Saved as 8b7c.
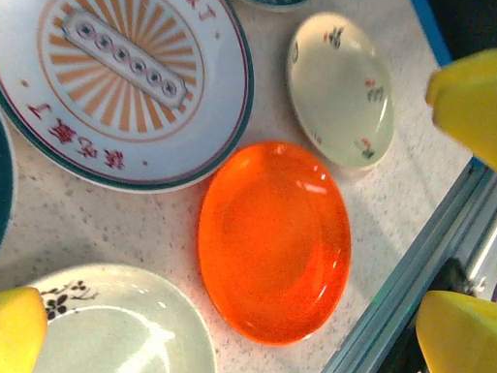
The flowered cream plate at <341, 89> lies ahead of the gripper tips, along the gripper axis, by 30.4 cm.
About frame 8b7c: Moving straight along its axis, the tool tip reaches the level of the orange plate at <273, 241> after 17.2 cm.
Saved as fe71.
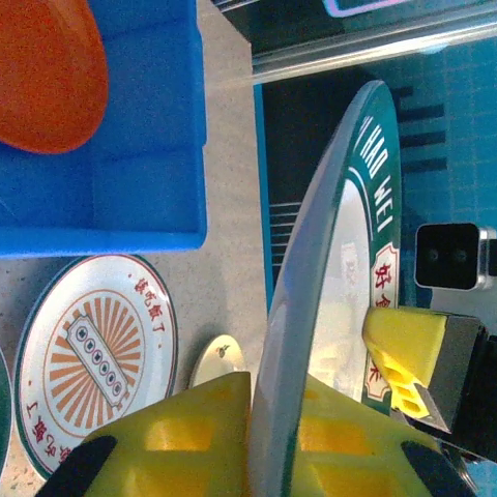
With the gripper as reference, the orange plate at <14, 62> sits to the left.
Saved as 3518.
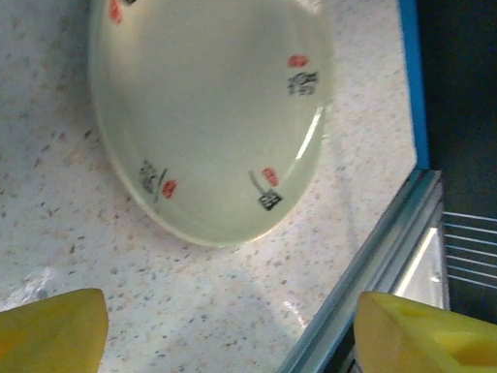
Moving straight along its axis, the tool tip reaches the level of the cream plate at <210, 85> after 11.0 cm.
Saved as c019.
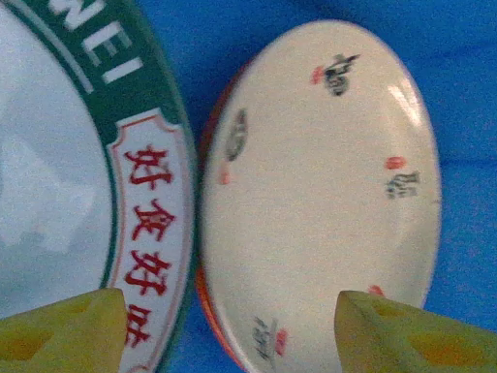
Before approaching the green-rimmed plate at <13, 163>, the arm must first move 5.4 cm to the left and 3.3 cm up.
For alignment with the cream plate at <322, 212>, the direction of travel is right.
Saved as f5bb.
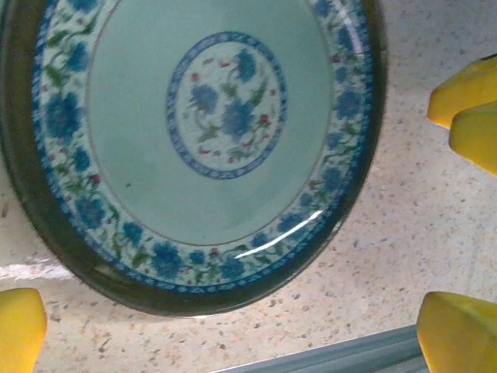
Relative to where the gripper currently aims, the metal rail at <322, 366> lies 5.4 cm to the right and 12.6 cm down.
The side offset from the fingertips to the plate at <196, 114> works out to 1.3 cm to the left.
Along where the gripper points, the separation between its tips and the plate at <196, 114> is 6.3 cm.
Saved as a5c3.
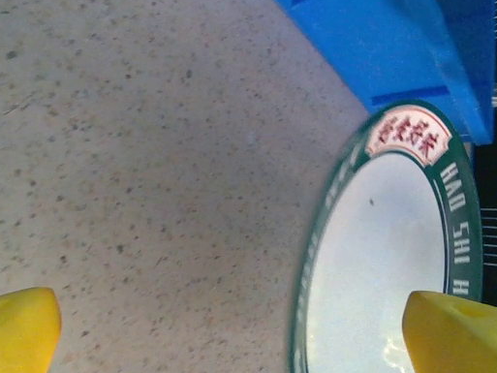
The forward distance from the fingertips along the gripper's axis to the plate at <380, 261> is 7.1 cm.
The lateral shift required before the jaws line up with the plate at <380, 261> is 7.0 cm to the right.
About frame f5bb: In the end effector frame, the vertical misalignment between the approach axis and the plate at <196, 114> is 2.9 cm up.
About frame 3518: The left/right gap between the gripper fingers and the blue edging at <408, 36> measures 16.9 cm to the right.
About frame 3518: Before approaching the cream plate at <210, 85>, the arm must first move 1.0 cm to the left and 2.8 cm up.
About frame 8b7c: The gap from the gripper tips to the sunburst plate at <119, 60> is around 19.7 cm.
